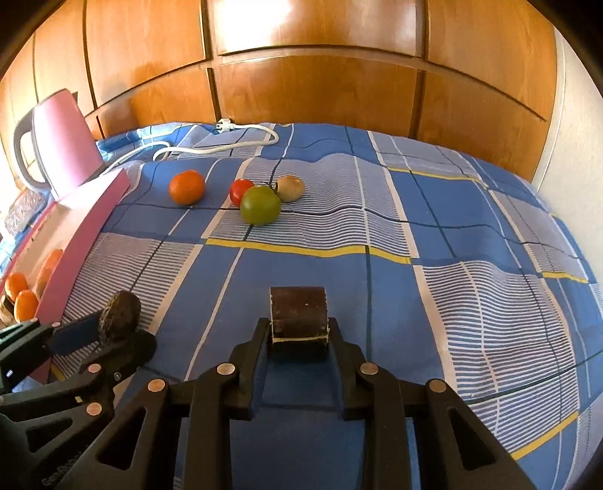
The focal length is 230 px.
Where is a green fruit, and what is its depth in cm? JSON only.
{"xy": [260, 203], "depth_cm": 17.3}
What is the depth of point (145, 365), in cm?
10.5
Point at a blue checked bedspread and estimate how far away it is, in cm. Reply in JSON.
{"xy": [444, 266], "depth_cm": 14.8}
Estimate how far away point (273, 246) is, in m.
0.170
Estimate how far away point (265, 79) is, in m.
0.320
